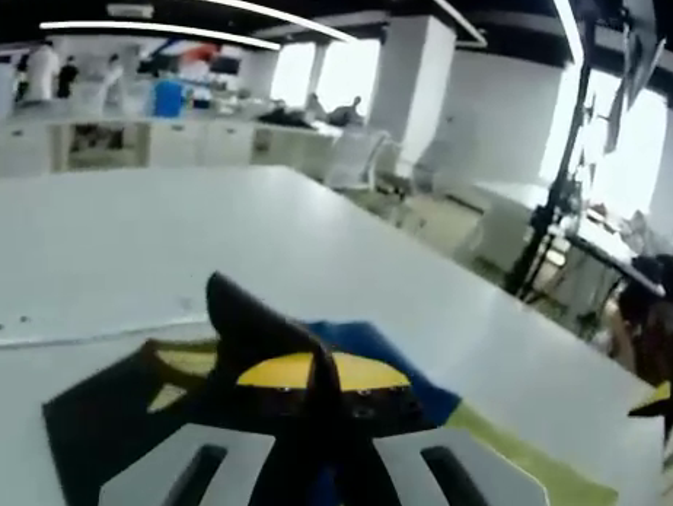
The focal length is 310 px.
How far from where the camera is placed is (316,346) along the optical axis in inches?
4.76

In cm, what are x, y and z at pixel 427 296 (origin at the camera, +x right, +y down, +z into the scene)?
(13.5, 6.6, 44.4)

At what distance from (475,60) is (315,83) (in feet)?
10.244

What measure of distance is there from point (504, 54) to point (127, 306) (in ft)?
16.351

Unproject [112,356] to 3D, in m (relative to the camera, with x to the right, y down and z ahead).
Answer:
(-0.197, 0.099, 0.213)

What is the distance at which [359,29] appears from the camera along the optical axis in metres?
4.507

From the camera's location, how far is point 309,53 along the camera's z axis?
522.2 centimetres

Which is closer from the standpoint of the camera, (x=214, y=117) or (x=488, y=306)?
(x=488, y=306)

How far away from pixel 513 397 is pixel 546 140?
4.291 metres

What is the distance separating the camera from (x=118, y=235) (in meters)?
0.384

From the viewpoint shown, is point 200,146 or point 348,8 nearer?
point 200,146

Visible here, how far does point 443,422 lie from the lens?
236mm

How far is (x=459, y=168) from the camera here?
4244 mm

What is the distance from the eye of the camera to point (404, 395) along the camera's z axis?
0.267 ft

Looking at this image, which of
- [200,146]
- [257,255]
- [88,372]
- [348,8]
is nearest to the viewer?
[88,372]

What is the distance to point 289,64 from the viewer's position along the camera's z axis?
544.6 centimetres

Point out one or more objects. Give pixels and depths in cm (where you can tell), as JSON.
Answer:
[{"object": "blue band", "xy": [418, 384]}, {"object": "stand", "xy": [563, 191], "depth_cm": 58.4}, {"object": "counter", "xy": [134, 245], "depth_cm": 37.4}, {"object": "sleeve", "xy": [105, 438], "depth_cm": 14.4}, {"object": "thin pale strip", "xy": [91, 334], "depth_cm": 22.0}]

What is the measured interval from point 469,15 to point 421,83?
1.230 metres
